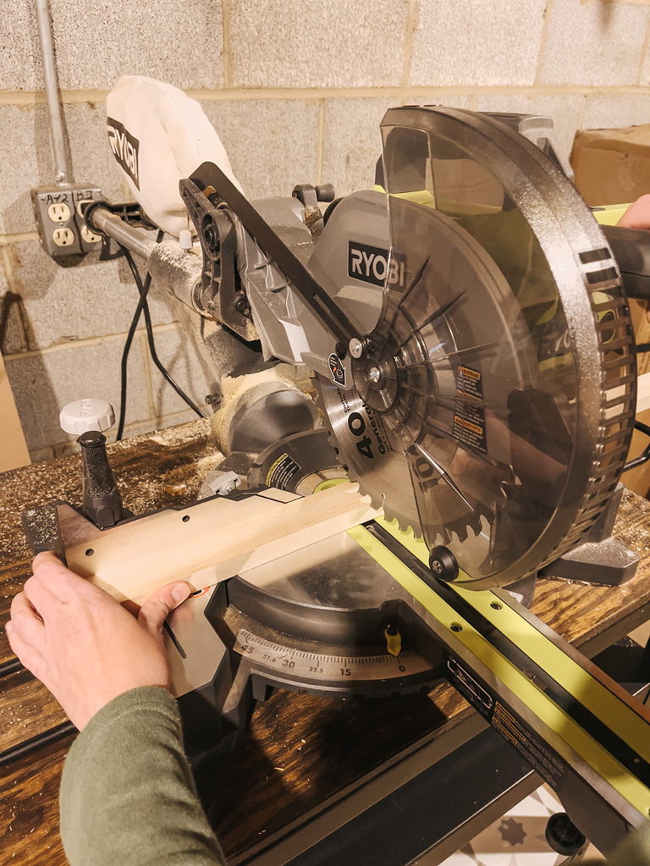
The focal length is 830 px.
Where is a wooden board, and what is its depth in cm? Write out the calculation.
Pixel: (214, 539)
Opposite edges: (74, 570), (380, 511)
Apparent span = √((380 - 74)² + (570 - 511)²) = 312 px
True span ≈ 27.1 cm
Distance from the camera = focal length × true span / apparent span = 830 × 27.1 / 312 = 72.1 cm
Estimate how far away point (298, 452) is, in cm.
83.4
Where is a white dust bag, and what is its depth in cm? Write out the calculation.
Pixel: (160, 145)
Opposite edges: (138, 75), (186, 228)
Apparent span = √((186 - 138)² + (228 - 75)²) = 160 px
True span ≈ 16.6 cm
Distance from the camera = focal length × true span / apparent span = 830 × 16.6 / 160 = 86.1 cm
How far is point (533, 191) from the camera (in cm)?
53.3
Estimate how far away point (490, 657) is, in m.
0.63
